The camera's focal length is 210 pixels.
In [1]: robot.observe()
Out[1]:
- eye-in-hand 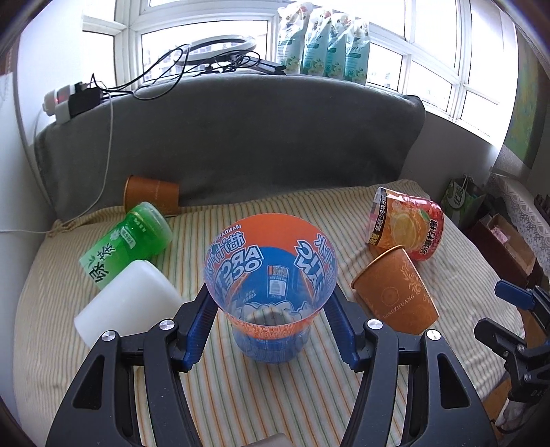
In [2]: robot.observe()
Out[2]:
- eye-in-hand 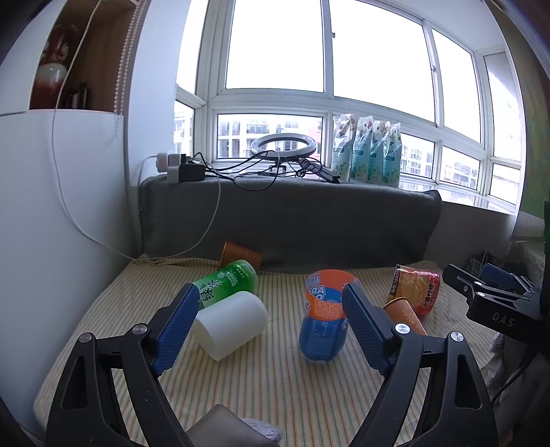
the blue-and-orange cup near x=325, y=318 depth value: 21.1 cm
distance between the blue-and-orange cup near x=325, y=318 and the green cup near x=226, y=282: 18.5 cm
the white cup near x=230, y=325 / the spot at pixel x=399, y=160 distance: 68.7 cm
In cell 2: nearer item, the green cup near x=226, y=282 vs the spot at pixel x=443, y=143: the green cup near x=226, y=282
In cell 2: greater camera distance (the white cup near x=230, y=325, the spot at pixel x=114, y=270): the spot at pixel x=114, y=270
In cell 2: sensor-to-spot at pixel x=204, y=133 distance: 108.5 cm
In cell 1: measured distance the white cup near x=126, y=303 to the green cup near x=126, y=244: 8.5 cm
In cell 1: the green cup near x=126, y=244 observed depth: 19.1 cm
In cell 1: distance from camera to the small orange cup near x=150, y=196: 26.7 cm
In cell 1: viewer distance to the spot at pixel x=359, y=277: 18.8 cm
